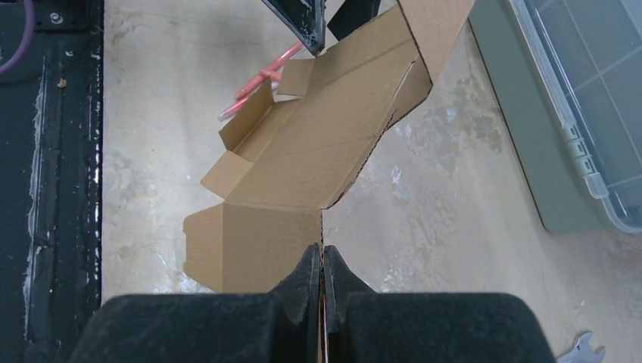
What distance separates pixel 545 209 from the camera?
427 millimetres

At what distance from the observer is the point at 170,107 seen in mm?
422

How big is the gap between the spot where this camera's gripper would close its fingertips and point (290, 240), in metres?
0.043

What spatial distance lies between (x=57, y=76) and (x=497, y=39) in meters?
0.591

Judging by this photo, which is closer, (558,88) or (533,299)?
(558,88)

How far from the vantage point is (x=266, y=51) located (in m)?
0.467

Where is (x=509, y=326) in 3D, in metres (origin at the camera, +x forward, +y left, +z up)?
(0.032, -0.018, -0.014)

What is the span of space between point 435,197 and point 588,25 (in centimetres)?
24.4

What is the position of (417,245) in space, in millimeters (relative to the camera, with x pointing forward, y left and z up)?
(409, -112, -74)

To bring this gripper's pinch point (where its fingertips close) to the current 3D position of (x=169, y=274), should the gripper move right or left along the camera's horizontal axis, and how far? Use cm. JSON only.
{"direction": "left", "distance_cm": 17.3}

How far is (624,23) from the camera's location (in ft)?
1.016

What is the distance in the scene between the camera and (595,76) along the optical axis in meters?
0.338

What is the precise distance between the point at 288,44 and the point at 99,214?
0.329m

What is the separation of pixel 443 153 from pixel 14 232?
51.4cm

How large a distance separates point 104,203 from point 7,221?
0.092 metres

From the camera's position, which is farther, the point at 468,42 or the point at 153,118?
the point at 468,42

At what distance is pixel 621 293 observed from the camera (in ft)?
1.397

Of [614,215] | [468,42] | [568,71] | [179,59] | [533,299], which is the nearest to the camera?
[614,215]

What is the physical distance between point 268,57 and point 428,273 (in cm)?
36.1

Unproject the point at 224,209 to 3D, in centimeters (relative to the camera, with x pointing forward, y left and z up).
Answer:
(29.0, 9.0, -2.1)

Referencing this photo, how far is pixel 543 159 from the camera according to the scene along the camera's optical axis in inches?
16.24

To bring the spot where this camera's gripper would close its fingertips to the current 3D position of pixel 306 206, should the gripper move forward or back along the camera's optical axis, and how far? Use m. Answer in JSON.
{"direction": "forward", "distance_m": 0.029}

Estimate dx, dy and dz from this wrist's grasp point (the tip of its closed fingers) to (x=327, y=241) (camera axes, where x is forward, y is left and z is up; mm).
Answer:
(247, -2, -41)

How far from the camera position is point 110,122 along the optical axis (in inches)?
15.96

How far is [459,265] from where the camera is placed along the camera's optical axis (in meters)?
0.408

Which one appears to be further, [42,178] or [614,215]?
[42,178]

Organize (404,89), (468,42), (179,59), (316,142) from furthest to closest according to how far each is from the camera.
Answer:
(468,42) > (179,59) > (316,142) > (404,89)
